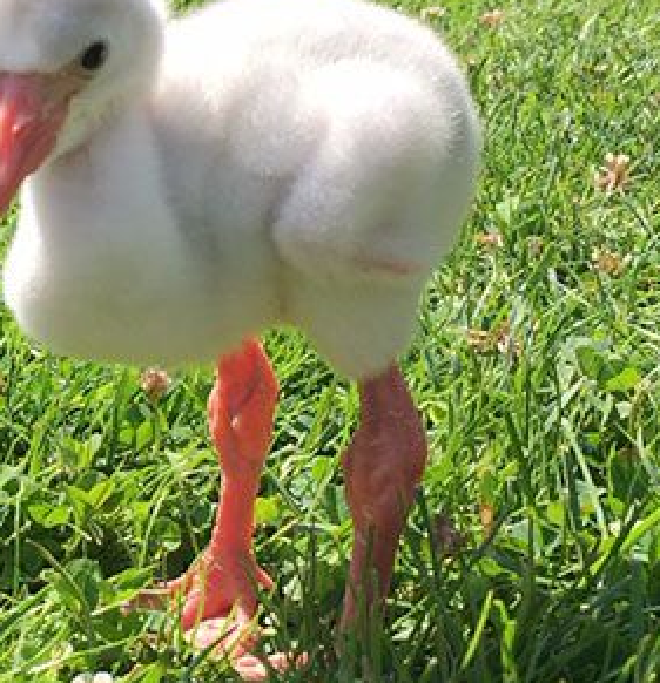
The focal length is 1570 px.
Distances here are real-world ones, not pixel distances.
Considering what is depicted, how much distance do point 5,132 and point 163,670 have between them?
62 centimetres

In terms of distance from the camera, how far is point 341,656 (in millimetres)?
1664

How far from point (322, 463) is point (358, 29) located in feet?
2.27

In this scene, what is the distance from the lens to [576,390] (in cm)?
220

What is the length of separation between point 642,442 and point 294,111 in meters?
0.79

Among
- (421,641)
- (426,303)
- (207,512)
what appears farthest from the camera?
(426,303)

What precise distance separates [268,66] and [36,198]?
11.3 inches

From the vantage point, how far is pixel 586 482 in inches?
80.8

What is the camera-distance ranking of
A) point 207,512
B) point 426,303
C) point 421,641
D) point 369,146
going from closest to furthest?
point 369,146 → point 421,641 → point 207,512 → point 426,303

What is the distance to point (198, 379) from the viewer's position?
93.4 inches

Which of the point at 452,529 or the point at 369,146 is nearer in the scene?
the point at 369,146

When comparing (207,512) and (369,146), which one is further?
(207,512)

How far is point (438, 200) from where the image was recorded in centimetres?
157

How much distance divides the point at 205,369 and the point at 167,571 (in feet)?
1.36

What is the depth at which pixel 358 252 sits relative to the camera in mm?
1515

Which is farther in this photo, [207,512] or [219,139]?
[207,512]

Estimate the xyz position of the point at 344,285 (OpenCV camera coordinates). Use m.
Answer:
(0.01, -0.06, 1.59)

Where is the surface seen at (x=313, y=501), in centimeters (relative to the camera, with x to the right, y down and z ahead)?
(-2, 21, 208)

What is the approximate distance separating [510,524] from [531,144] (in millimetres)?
1329

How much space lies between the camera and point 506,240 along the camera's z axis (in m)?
2.69

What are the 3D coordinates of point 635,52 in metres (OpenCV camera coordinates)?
(0.74, -0.70, 3.78)

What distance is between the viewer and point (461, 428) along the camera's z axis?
2114mm

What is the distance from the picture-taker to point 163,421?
2254 millimetres
